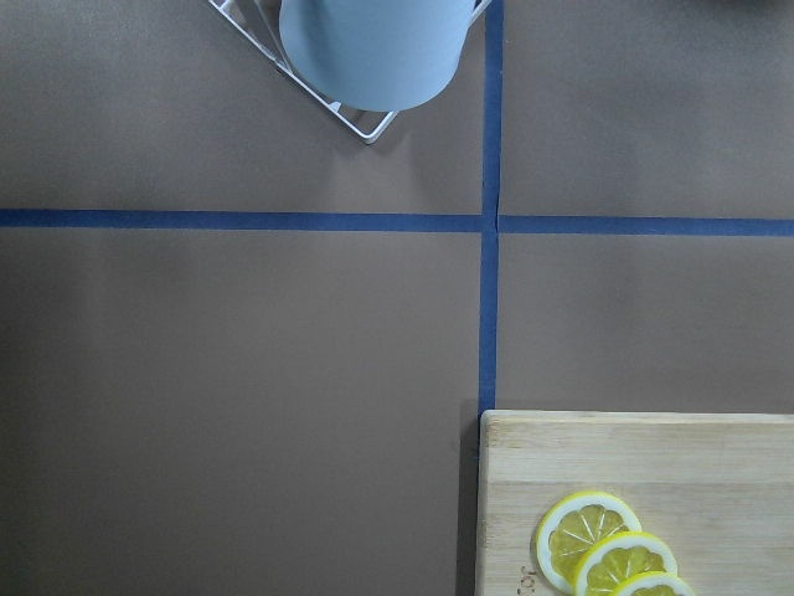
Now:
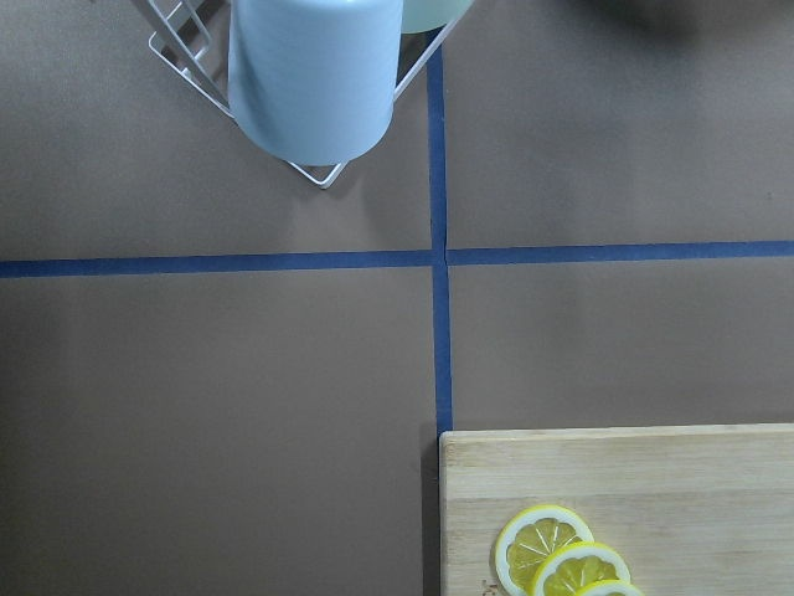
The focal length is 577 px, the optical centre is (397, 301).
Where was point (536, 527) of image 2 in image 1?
[581, 513]
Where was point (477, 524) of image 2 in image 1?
[518, 508]
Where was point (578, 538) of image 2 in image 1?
[625, 527]
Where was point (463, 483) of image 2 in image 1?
[505, 465]
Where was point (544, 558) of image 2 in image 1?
[588, 546]
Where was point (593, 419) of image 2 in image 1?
[645, 402]
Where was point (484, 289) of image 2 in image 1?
[536, 260]
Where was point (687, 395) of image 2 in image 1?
[746, 381]
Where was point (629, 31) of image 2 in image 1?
out of view
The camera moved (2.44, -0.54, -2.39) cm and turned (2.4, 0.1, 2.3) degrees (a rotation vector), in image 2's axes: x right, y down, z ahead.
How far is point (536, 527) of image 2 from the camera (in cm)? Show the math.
Match in image 1: (581, 513)
Lens distortion: small
With the camera's turn undone = (581, 513) rotated by (-2.4, -0.1, -2.3) degrees = (592, 533)
Parallax in x = 592 − 536 = 56 px
Pixels from centre = 592 − 397 = 195 px
Depth = (focal length × move right − pixels from centre × move ahead) ÷ parallax = (577 × 2.44 − 195 × (-2.39)) ÷ 56 = (1407.88 − (-466.05)) ÷ 56 = 1873.93 ÷ 56 = 33.5 cm
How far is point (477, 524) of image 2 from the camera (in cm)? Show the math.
Match in image 1: (518, 508)
Lens distortion: small
With the camera's turn undone = (518, 508) rotated by (-2.4, -0.1, -2.3) degrees = (528, 530)
Parallax in x = 528 − 477 = 51 px
Pixels from centre = 528 − 397 = 131 px
Depth = (focal length × move right − pixels from centre × move ahead) ÷ parallax = (577 × 2.44 − 131 × (-2.39)) ÷ 51 = (1407.88 − (-313.09)) ÷ 51 = 1720.97 ÷ 51 = 33.7 cm
